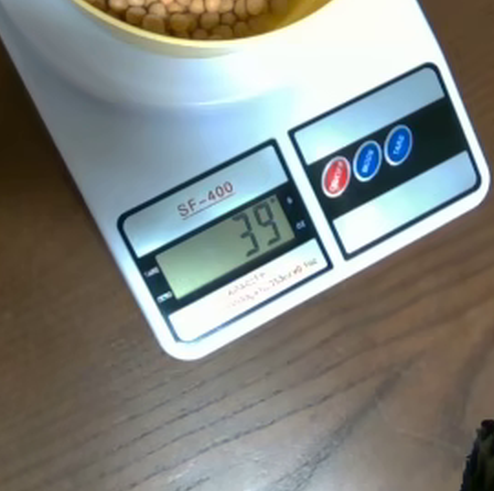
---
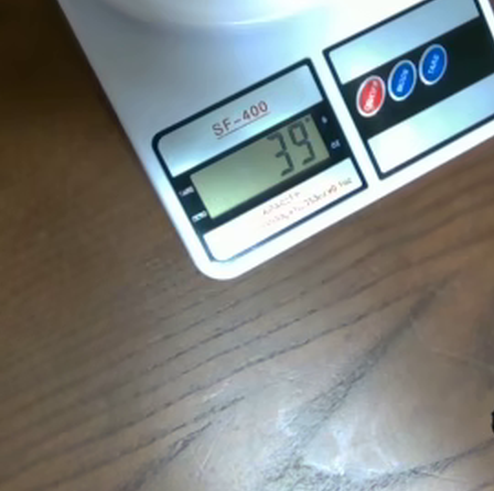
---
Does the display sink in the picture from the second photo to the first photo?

Yes.

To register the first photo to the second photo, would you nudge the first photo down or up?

Up.

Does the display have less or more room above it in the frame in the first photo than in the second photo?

More.

